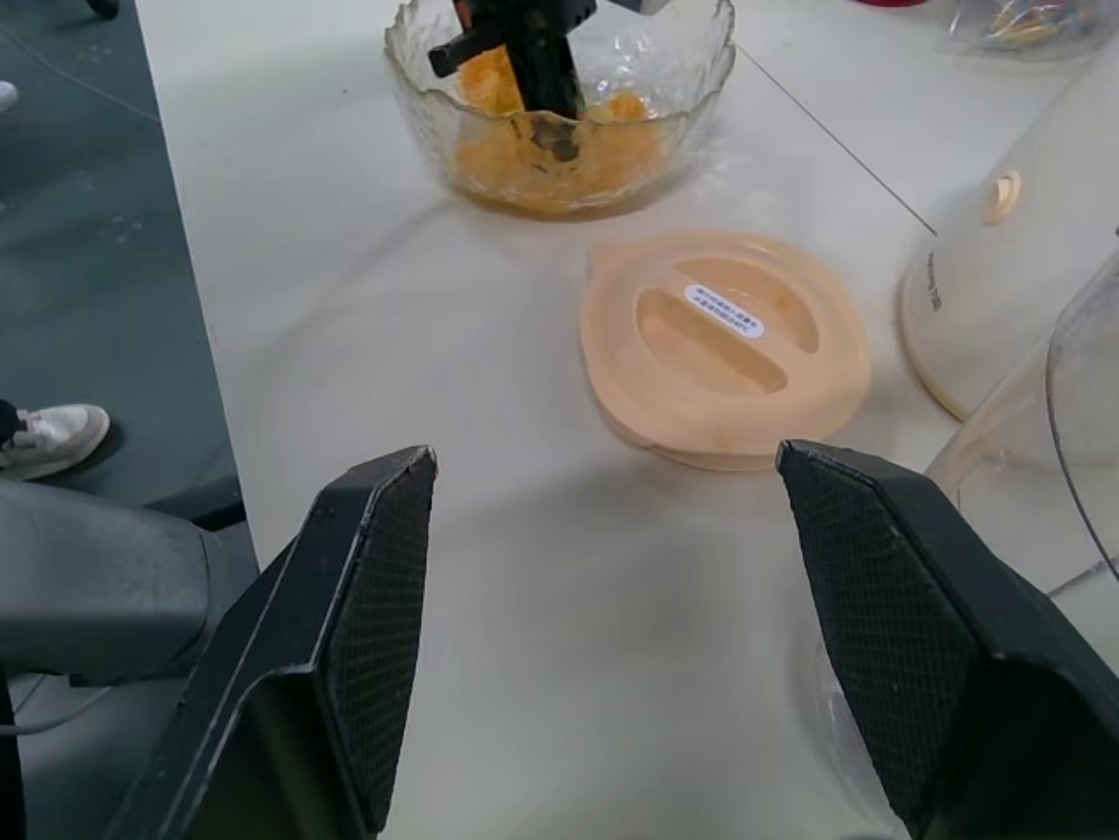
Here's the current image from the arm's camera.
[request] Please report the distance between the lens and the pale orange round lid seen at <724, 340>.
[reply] 288 mm
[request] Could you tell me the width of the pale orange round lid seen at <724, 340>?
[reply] 122 mm
